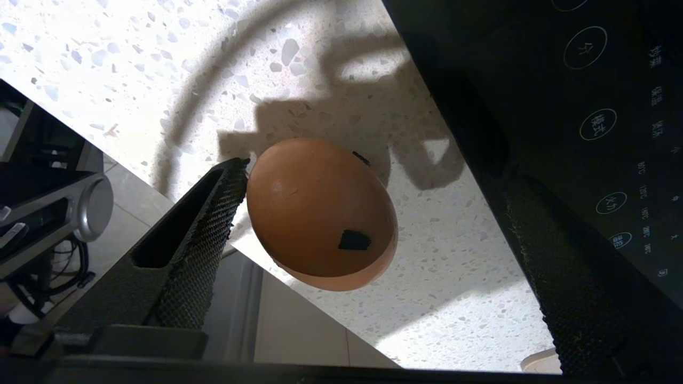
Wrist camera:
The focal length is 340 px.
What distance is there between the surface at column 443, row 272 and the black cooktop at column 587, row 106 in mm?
100 mm
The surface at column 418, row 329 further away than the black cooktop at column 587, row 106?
Yes
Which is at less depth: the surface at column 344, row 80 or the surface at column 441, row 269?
The surface at column 344, row 80
